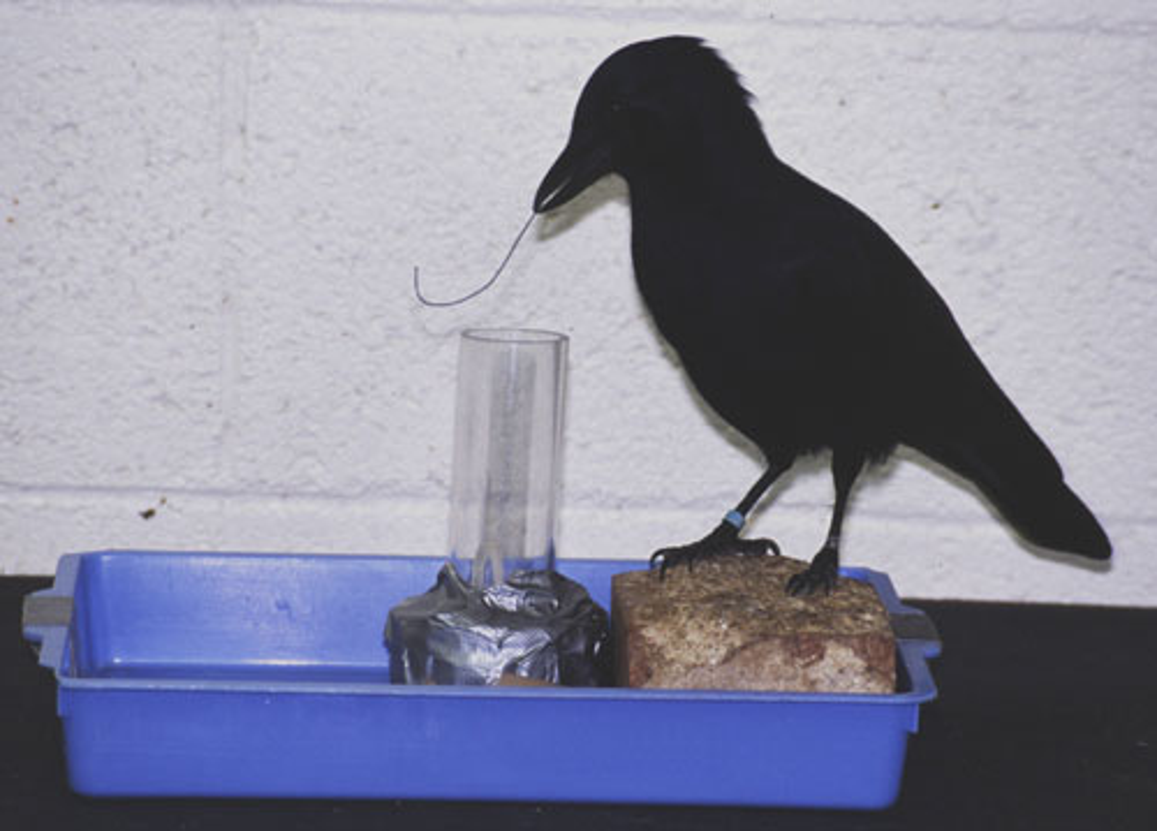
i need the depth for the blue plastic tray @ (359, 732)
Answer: 922mm
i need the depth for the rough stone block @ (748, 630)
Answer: 975mm
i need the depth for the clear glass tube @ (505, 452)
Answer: 1068mm
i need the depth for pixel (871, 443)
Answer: 1115mm
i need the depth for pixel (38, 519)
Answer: 1269mm
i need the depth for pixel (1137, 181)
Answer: 1247mm
